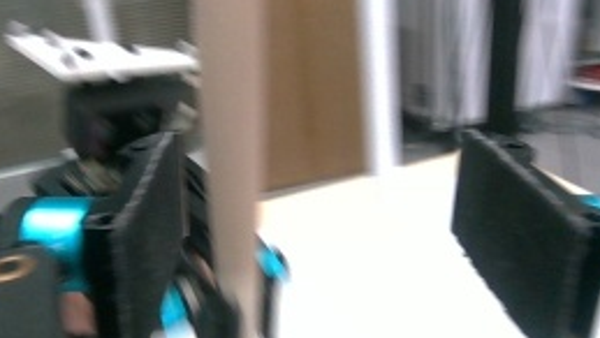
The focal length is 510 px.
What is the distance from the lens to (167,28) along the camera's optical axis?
2356 mm

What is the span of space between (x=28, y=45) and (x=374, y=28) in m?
0.219

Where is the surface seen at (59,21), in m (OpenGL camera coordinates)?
(-1.099, 0.671, -2.198)

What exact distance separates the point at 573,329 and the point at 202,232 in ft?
0.551

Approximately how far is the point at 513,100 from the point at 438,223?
1000 mm

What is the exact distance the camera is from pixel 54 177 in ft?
0.721

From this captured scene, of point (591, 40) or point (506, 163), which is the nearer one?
point (506, 163)

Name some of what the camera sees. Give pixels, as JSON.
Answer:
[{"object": "handle", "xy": [228, 103]}]

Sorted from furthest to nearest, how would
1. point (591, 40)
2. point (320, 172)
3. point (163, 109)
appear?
point (591, 40) > point (320, 172) > point (163, 109)

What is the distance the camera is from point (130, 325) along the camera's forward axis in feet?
0.236

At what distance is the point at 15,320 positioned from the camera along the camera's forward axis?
0.058 meters

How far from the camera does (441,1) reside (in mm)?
2025

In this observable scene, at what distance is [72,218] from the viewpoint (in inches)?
3.06

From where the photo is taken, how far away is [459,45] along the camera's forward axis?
6.548ft

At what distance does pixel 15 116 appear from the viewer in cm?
228.1

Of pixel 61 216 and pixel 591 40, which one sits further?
pixel 591 40

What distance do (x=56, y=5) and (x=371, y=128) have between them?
7.366ft

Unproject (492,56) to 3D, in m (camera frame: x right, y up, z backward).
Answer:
(0.519, 0.306, -1.386)
